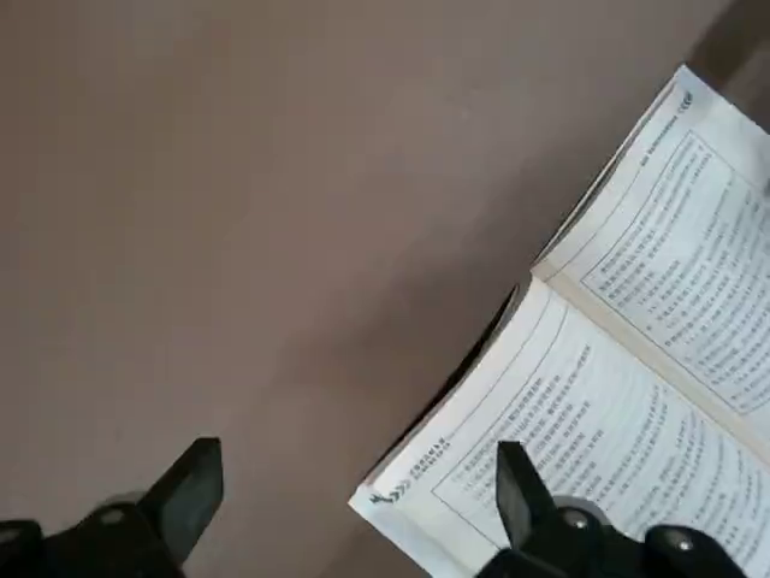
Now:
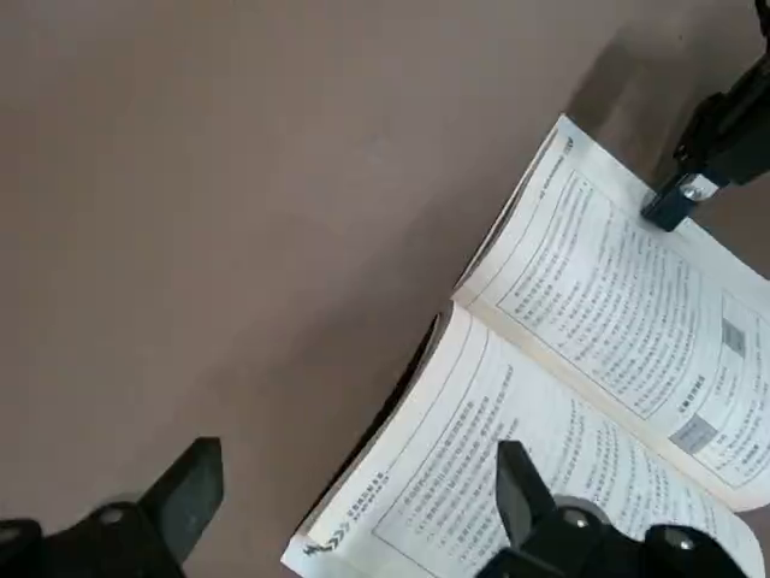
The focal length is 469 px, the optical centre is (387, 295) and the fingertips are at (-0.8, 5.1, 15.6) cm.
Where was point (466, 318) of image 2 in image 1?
[544, 293]
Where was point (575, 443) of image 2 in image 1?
[653, 432]
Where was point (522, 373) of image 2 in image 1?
[601, 354]
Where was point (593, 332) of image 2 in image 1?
[689, 316]
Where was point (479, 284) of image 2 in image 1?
[562, 258]
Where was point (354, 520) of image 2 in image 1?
[415, 479]
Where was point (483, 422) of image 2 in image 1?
[551, 401]
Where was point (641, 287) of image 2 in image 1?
[757, 268]
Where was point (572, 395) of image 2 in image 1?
[656, 381]
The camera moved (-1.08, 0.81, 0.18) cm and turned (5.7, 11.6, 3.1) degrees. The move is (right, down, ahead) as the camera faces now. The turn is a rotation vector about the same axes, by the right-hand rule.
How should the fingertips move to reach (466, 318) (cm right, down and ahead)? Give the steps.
In image 1: (544, 293)
Lens distortion: small
Without the rotation = (544, 293) rotated by (-5.7, -11.6, -3.1) degrees = (445, 333)
Disparity in x = 445 - 466 = -21 px
Pixels from centre = 445 - 387 = 58 px
Depth = (focal length · move right - pixels from centre · move ahead) / disparity = (469 · (-1.08) - 58 · 0.18) / (-21) = (-506.52 - 10.44) / (-21) = -516.96 / (-21) = 24.6 cm
Right of the camera = (x - centre x) · depth / focal length = (466 - 387) · 24.6 / 469 = 4.1 cm
Down from the camera = (y - centre y) · depth / focal length = (318 - 295) · 24.6 / 469 = 1.2 cm
From the fingertips = (right, down, depth) - fingertips = (4.1, 1.2, 24.6) - (-0.8, 5.1, 15.6) = (4.9, -3.9, 9.0) cm
Between the fingers? no
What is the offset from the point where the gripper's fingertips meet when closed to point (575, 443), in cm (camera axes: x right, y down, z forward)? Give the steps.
In image 1: (653, 432)
Lens distortion: small
Without the rotation = (653, 432) rotated by (-5.7, -11.6, -3.1) degrees = (553, 458)
Disparity in x = 553 - 575 = -22 px
Pixels from centre = 553 - 387 = 166 px
Depth = (focal length · move right - pixels from centre · move ahead) / disparity = (469 · (-1.08) - 166 · 0.18) / (-22) = (-506.52 - 29.88) / (-22) = -536.4 / (-22) = 24.4 cm
Right of the camera ≈ 9.9 cm
Down from the camera ≈ 7.8 cm
From the fingertips = (right, down, depth) - fingertips = (9.9, 7.8, 24.4) - (-0.8, 5.1, 15.6) = (10.7, 2.7, 8.8) cm
Between the fingers? no
